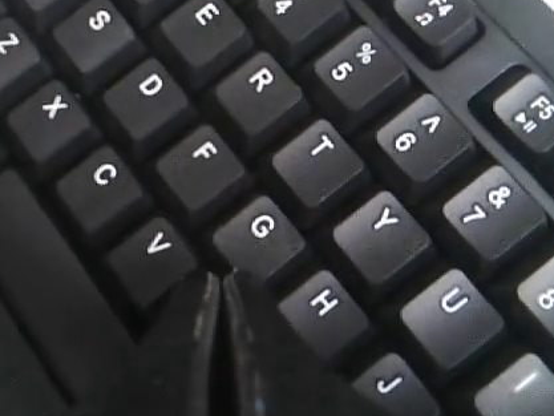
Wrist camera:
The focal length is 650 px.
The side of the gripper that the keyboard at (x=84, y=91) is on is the left.
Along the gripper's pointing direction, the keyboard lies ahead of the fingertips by 3.8 cm.
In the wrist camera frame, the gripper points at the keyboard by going up.
